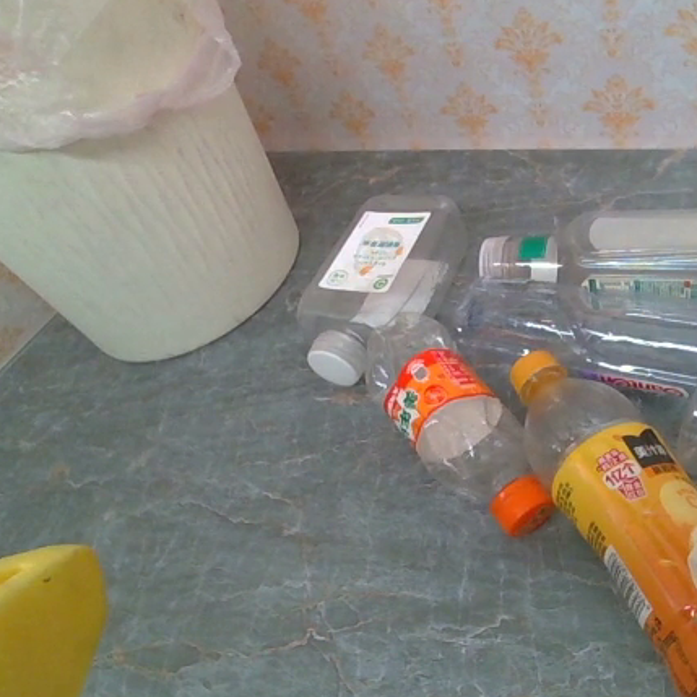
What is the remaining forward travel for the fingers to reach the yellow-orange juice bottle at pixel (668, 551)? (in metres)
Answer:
roughly 0.129 m
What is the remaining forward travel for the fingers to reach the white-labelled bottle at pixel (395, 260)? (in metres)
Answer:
roughly 0.371 m
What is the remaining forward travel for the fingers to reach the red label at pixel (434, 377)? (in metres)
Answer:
roughly 0.252 m
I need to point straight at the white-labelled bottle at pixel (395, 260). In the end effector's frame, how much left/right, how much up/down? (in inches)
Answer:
left 0.6 in; down 3.2 in
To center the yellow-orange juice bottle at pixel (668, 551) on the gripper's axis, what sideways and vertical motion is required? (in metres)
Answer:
right 0.104 m; down 0.124 m
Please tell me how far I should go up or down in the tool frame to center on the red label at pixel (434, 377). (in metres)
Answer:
down 0.110 m
